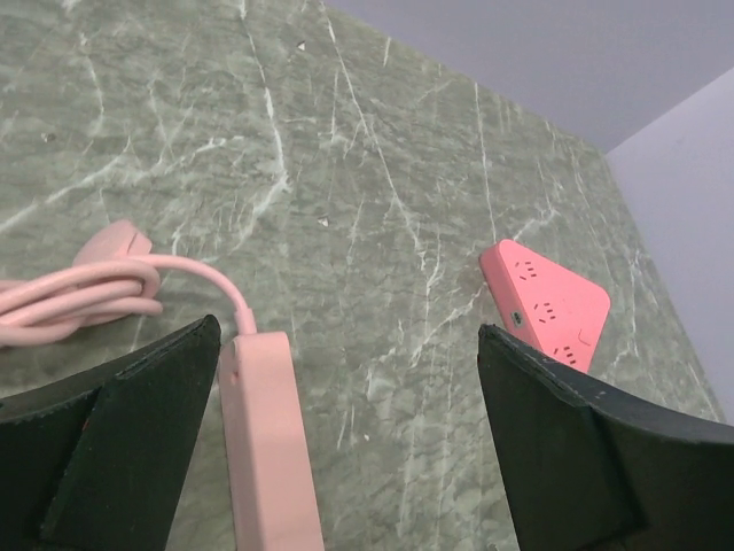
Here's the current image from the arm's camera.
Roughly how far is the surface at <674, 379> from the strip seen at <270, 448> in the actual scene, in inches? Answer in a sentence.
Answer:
In the real scene, the surface at <674, 379> and the strip seen at <270, 448> are separated by 23 in, point to point.
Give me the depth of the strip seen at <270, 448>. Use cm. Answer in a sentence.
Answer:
The strip seen at <270, 448> has a depth from the camera of 20 cm.
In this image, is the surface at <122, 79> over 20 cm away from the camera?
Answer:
Yes
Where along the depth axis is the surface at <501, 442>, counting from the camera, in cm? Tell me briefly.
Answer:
The surface at <501, 442> sits 12 cm from the camera.
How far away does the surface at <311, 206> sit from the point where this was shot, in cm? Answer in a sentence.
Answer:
The surface at <311, 206> has a depth from the camera of 34 cm.
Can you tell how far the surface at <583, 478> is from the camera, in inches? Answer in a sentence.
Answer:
The z-distance from the camera to the surface at <583, 478> is 3 in.
